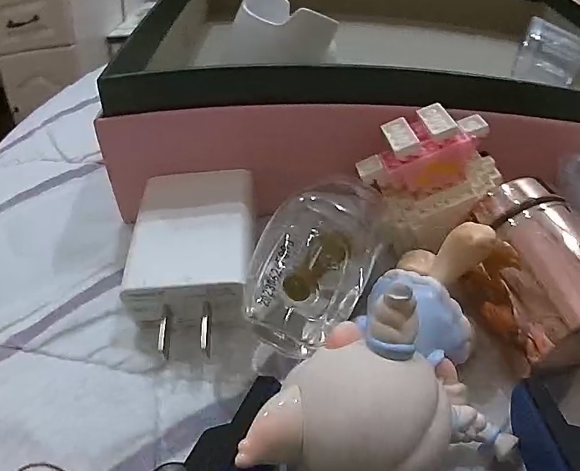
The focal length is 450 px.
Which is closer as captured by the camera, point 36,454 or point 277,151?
point 36,454

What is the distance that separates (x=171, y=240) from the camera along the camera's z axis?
13.4cm

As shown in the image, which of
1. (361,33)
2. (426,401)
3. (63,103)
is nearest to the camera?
(426,401)

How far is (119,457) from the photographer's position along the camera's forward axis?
10.3cm

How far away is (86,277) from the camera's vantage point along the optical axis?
0.146m

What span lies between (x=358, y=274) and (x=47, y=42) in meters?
1.165

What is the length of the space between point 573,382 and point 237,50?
181mm

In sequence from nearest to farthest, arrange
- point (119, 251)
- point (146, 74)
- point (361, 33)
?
point (146, 74) < point (119, 251) < point (361, 33)

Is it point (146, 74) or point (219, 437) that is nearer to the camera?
point (219, 437)

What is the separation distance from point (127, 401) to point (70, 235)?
0.075m

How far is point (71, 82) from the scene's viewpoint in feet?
3.392

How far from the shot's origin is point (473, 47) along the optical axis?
295 mm

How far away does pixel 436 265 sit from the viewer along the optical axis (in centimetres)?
12.4

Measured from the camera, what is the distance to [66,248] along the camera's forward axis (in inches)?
6.13

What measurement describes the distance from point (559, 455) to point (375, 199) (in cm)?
8.9

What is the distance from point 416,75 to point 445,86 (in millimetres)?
11

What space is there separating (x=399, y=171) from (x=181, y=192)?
0.234 ft

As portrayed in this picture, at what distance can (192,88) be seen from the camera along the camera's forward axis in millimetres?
134

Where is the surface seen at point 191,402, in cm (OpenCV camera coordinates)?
(-2.9, 4.4, 11.6)

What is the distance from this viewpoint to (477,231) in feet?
0.377

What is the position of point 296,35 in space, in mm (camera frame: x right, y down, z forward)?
(-1, -79, 168)

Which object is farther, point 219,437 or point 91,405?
point 91,405

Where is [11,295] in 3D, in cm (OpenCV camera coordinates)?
(-10.2, 1.8, 14.0)
